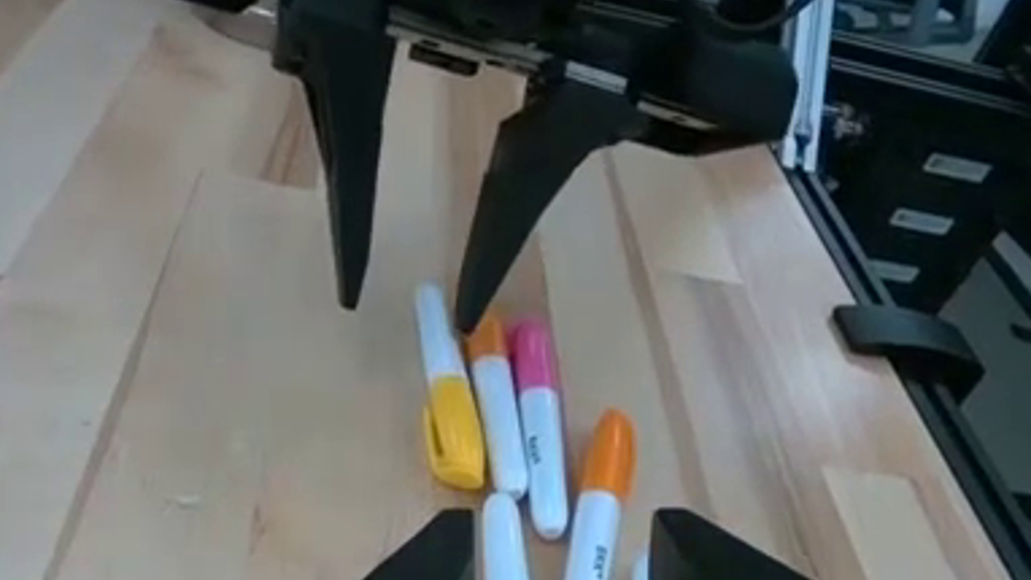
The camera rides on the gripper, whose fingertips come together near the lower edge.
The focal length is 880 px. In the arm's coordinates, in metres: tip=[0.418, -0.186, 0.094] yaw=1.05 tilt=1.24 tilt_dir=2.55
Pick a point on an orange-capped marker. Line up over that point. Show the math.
Orange-capped marker: at (608, 470)
Spot straight below the gripper: below the picture
Offset right in the picture ≈ 0.041 m
Offset up in the picture ≈ 0.110 m
Picture right, in the arm's axes = (cos(yaw), sin(yaw)) = (cos(1.05), sin(1.05)) = (0.498, 0.867)
Picture up, in the arm's axes = (-sin(yaw), cos(yaw)) = (-0.867, 0.498)
Move = offset right * picture right + offset up * picture up = 0.041 * (0.498, 0.867) + 0.110 * (-0.867, 0.498) = (-0.075, 0.090) m
New position = tip + move = (0.418, -0.186) + (-0.075, 0.090) = (0.343, -0.096) m
Distance to move = sqrt((-0.075)^2 + 0.090^2) = 0.117 m
Lined up before moving (within 0.02 m)? 0.117 >= 0.02, so no
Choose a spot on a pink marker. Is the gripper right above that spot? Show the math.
Pink marker: at (530, 341)
Spot straight below the gripper: below the picture
Offset right in the picture ≈ 0.019 m
Offset up in the picture ≈ 0.161 m
Picture right, in the arm's axes = (cos(yaw), sin(yaw)) = (cos(1.05), sin(1.05)) = (0.498, 0.867)
Picture up, in the arm's axes = (-sin(yaw), cos(yaw)) = (-0.867, 0.498)
Move = offset right * picture right + offset up * picture up = 0.019 * (0.498, 0.867) + 0.161 * (-0.867, 0.498) = (-0.130, 0.097) m
New position = tip + move = (0.418, -0.186) + (-0.130, 0.097) = (0.288, -0.089) m
Distance to move = sqrt((-0.130)^2 + 0.097^2) = 0.162 m
Lined up (within 0.02 m)? 0.162 >= 0.02, so no
